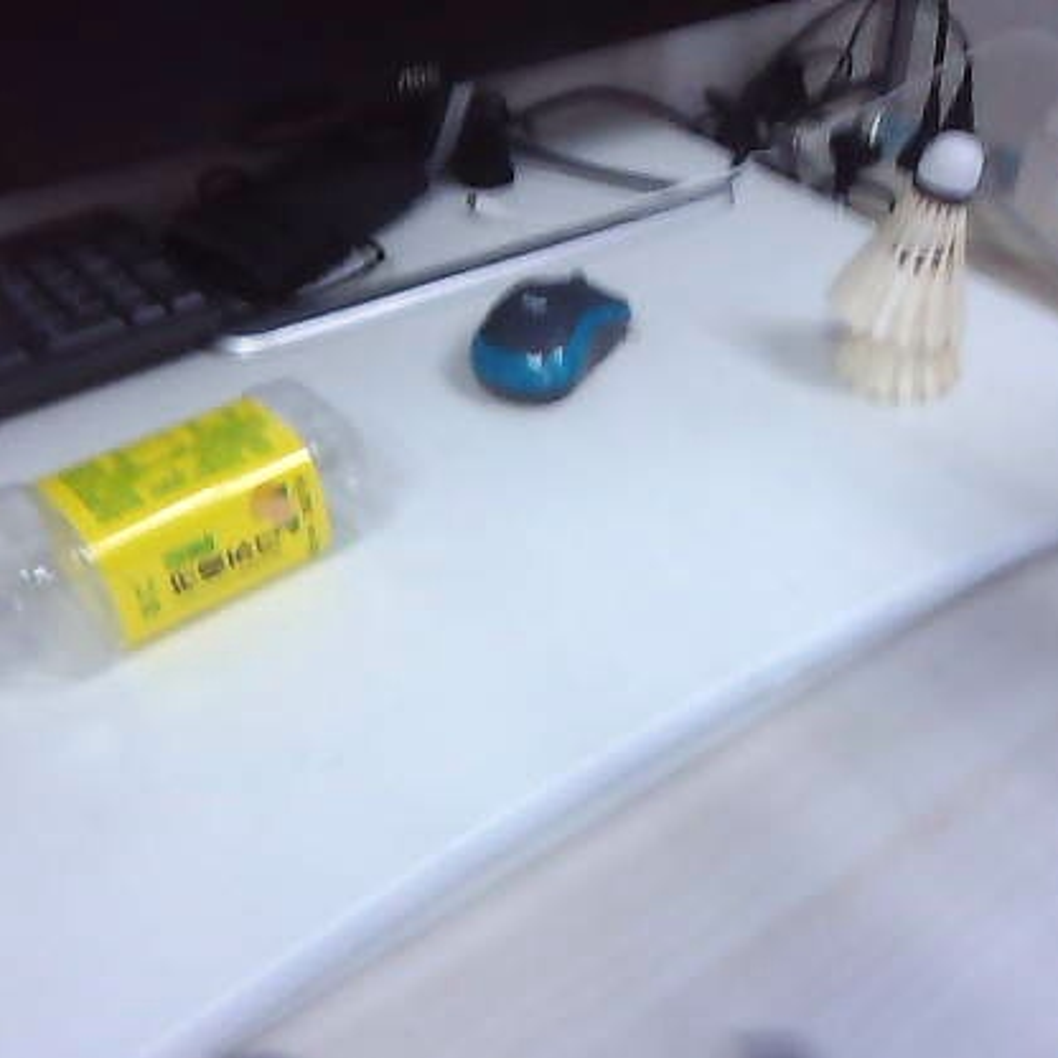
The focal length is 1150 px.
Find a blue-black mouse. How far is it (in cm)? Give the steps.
Pixel: (548, 331)
Opposite edges: (506, 295), (583, 372)
Size in the image = √((583 - 506)² + (372 - 295)²) = 109 px
True size ≈ 5.2 cm
Depth = focal length · true size / size in the image = 1150 · 5.2 / 109 = 54.9 cm
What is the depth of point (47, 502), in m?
0.39
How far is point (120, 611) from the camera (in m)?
0.40
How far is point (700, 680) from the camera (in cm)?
41.9
